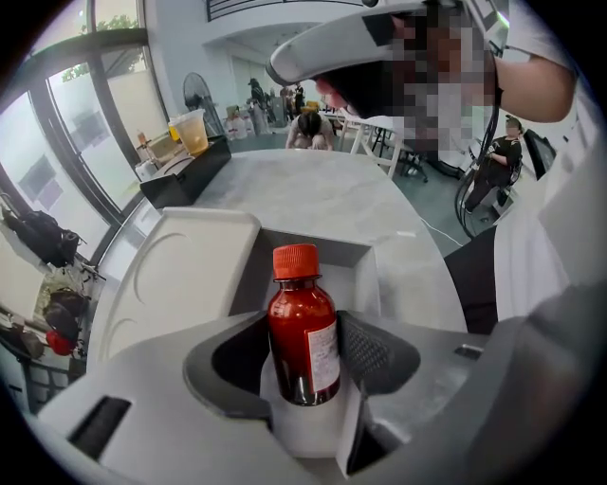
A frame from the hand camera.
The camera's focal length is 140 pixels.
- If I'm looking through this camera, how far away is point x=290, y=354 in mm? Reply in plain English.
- It's roughly 80 mm from the lens.
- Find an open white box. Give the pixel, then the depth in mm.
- x=365, y=280, 149 mm
